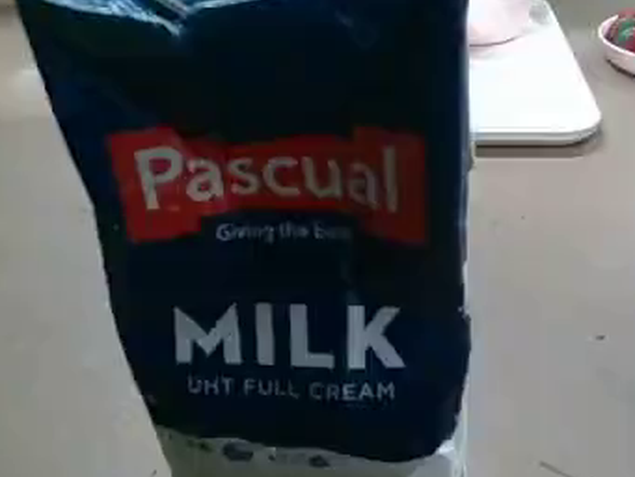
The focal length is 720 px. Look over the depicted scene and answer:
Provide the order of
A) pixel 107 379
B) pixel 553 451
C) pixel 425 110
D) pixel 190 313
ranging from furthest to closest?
pixel 107 379 → pixel 553 451 → pixel 190 313 → pixel 425 110

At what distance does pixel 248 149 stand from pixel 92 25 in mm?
29

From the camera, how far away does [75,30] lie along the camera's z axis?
0.110m

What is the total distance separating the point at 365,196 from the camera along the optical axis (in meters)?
0.117

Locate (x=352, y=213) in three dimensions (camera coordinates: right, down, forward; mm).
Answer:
(6, -4, 119)

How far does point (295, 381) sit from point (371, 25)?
0.221 ft

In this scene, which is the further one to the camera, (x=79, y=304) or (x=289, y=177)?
(x=79, y=304)

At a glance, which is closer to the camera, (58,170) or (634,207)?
(634,207)

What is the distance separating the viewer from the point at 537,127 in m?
0.512

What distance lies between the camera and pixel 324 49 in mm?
105

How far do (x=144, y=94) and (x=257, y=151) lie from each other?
19 millimetres

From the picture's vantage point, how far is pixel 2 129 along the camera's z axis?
60.4 cm

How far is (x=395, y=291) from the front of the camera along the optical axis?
125 mm

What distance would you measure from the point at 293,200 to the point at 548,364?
0.234m

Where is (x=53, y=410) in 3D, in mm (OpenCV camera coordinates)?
(-116, 76, 314)

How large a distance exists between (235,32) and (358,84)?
0.019 m

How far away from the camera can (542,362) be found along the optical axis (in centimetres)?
31.9

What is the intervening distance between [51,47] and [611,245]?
35.0cm

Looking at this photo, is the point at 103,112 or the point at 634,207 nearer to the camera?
the point at 103,112

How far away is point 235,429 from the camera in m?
0.145

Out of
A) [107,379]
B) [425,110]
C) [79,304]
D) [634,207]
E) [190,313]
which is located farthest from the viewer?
[634,207]

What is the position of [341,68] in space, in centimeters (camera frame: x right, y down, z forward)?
(0.4, -2.4, 10.6)

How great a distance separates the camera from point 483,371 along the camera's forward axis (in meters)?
0.316
